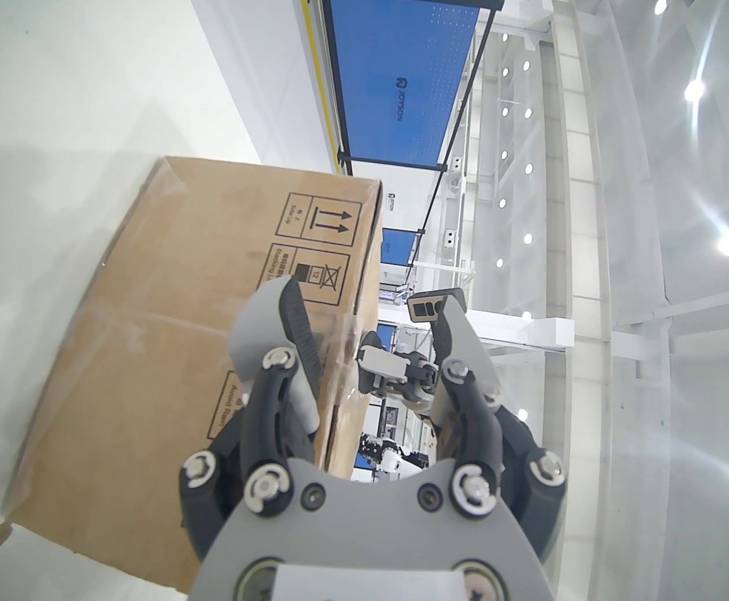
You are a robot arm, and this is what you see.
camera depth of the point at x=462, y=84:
2121mm
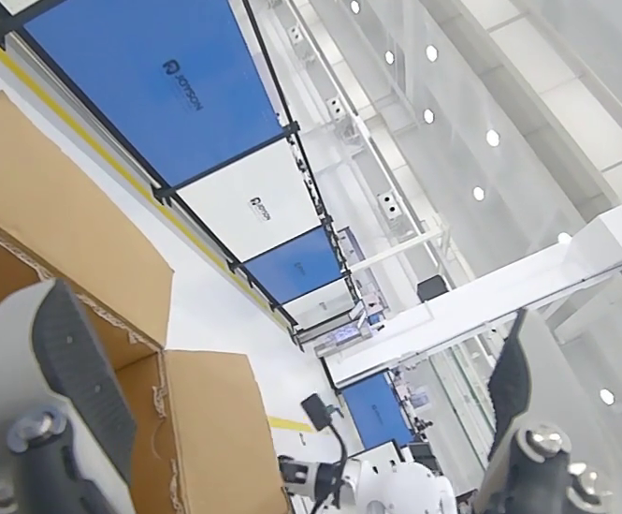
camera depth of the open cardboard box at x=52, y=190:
424mm
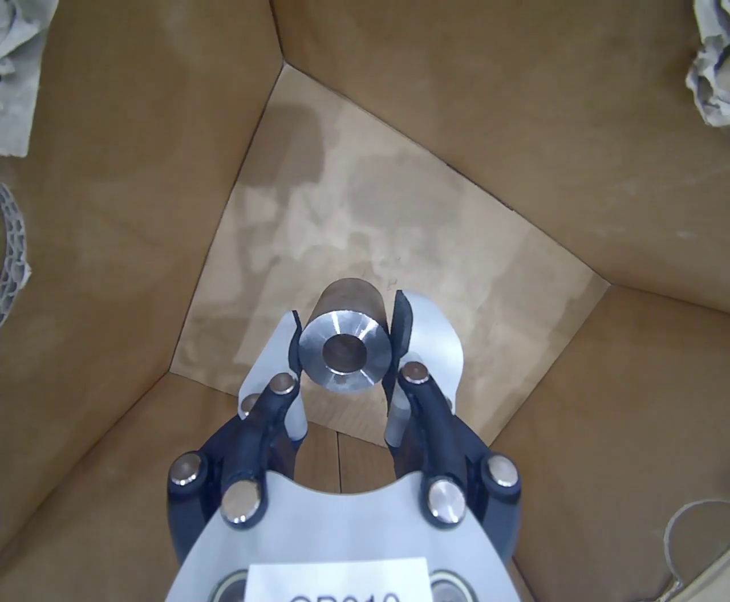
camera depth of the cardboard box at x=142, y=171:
90mm
